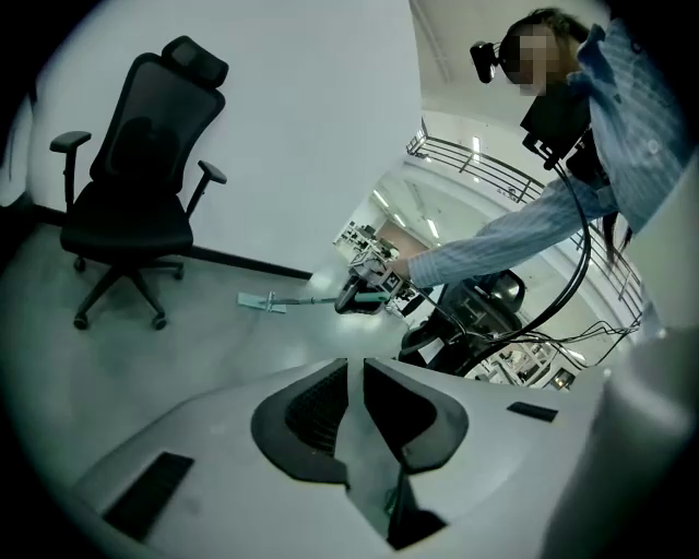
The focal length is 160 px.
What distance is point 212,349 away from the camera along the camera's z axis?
634 millimetres

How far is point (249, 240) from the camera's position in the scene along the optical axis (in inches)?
46.12

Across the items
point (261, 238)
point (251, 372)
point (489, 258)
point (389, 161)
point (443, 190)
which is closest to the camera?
point (489, 258)

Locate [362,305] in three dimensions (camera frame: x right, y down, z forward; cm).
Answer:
(2.7, 7.0, 44.9)

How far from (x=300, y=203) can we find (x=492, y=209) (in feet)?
10.279

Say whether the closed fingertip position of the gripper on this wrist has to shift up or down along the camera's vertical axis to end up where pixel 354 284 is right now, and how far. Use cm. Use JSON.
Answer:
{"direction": "up", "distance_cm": 4.1}

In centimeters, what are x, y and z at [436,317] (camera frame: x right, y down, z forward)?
(55.5, 24.7, 100.6)

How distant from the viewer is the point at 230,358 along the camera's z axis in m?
0.675

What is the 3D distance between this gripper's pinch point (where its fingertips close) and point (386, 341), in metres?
2.014

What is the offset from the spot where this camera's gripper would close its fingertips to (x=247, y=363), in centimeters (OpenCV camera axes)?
(-55.3, 38.1, 61.2)

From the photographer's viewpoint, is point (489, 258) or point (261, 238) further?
point (261, 238)

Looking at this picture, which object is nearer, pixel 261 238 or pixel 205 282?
pixel 205 282

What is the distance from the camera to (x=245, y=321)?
36.09 inches

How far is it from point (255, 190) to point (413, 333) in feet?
4.888

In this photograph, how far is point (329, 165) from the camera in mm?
1114

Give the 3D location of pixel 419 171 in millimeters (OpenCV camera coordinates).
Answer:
(1484, -2369, 3090)

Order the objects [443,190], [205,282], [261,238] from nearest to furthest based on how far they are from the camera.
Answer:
1. [205,282]
2. [261,238]
3. [443,190]

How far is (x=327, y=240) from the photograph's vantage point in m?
1.662

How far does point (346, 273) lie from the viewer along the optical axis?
10.452 ft

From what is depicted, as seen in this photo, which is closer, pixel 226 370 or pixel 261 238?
pixel 226 370

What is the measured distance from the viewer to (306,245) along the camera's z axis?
154.3 centimetres

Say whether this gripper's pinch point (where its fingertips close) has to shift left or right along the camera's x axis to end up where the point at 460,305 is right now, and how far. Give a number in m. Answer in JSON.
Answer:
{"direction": "right", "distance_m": 0.599}

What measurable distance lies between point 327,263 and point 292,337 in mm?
1919

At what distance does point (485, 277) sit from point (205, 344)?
4.835ft

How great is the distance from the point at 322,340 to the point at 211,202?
50.38 inches

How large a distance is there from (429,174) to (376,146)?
2.529 m

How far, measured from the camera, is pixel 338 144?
3.335 feet
